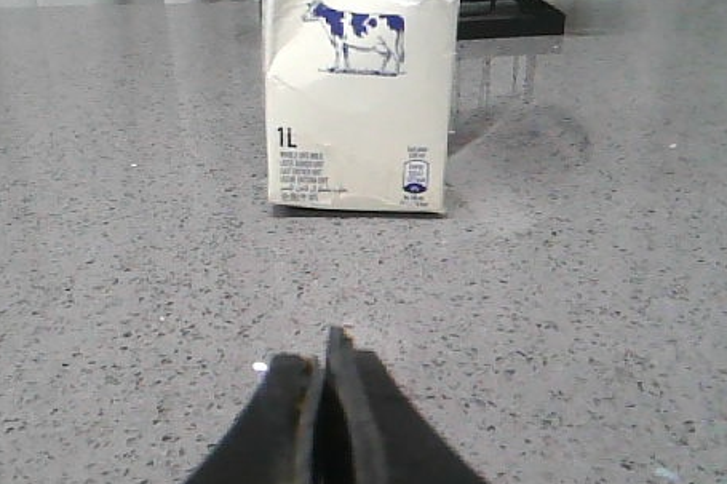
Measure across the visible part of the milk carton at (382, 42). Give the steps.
Real span ≈ 7.1 cm
Edges: (265, 39), (455, 44)
Span in pixels = √((455 − 265)² + (44 − 39)²) = 190 px
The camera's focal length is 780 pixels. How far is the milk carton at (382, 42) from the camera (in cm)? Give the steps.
Depth = focal length × real span ÷ span in pixels = 780 × 7.1 ÷ 190 = 29.1 cm
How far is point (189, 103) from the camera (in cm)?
47.8
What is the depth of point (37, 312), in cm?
27.2
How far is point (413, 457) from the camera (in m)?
0.086
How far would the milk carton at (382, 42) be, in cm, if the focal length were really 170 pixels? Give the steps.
Depth = focal length × real span ÷ span in pixels = 170 × 7.1 ÷ 190 = 6.4 cm
